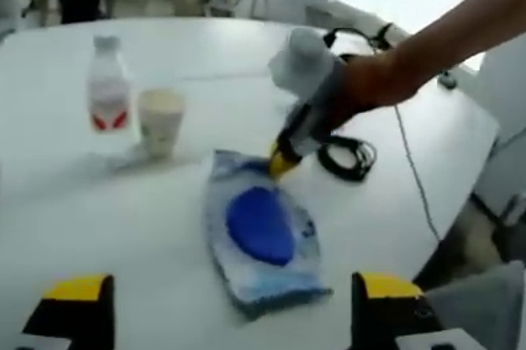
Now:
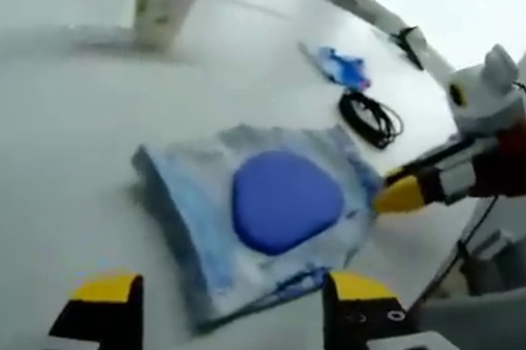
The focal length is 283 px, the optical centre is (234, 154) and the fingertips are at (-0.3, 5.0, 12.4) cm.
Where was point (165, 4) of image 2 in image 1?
[162, 129]
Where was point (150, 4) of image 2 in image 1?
[151, 130]
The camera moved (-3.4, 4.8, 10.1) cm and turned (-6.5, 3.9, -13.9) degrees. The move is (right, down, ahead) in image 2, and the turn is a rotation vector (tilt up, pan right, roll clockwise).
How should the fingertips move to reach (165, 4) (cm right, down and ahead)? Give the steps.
Same point in image 1: (162, 129)
Lens distortion: too large to triangulate
Depth by eye ≈ 23.6 cm
Right of the camera ≈ -6.5 cm
Down from the camera ≈ -14.3 cm
Offset = (right, down, depth) − fingertips = (-6.5, -14.3, 23.6) − (-0.3, 5.0, 12.4) = (-6.2, -19.3, 11.2) cm
Would the fingertips close on that exact spot? no
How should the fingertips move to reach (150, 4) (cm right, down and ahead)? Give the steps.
Same point in image 1: (151, 130)
Lens distortion: too large to triangulate
Depth by eye ≈ 23.7 cm
Right of the camera ≈ -8.0 cm
Down from the camera ≈ -14.5 cm
Offset = (right, down, depth) − fingertips = (-8.0, -14.5, 23.7) − (-0.3, 5.0, 12.4) = (-7.7, -19.5, 11.3) cm
Would the fingertips close on that exact spot? no
